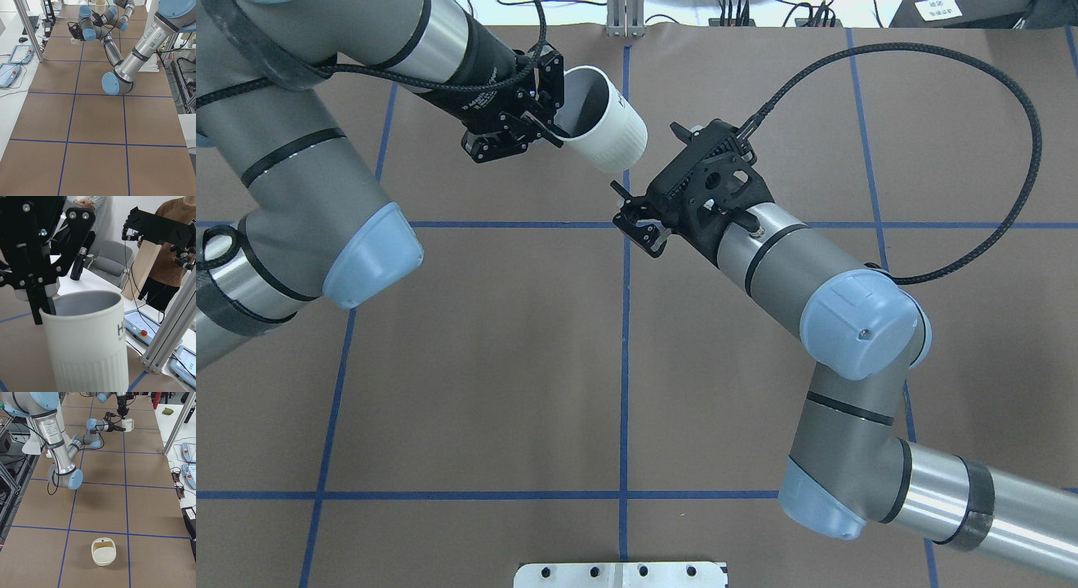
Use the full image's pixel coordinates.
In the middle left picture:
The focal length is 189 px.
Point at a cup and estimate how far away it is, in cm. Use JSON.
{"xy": [90, 351], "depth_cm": 18.5}
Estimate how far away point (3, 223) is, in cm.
17.1
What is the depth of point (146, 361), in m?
0.59
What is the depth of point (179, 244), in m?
1.05
